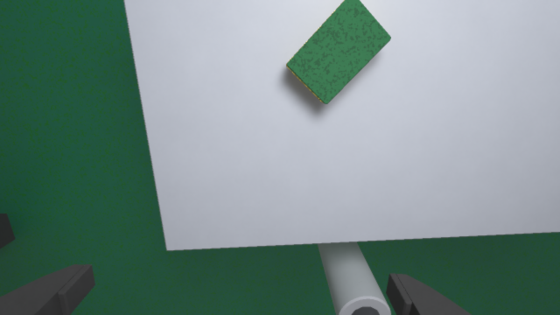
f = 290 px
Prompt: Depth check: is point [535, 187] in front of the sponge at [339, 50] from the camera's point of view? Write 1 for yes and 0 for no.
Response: 0

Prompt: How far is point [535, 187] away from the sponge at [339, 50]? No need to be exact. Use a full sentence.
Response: Taking depth into account, point [535, 187] and the sponge at [339, 50] are 38 centimeters apart.

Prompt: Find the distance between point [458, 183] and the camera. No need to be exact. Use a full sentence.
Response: The estimated depth of point [458, 183] from the camera is 44 centimeters.

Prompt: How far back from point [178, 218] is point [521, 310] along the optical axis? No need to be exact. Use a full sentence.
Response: Along the viewing axis, point [521, 310] lies beyond point [178, 218] by 109 centimeters.

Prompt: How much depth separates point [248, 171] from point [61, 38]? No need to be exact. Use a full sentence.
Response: From the camera, point [61, 38] is more distant than point [248, 171] by 67 centimeters.

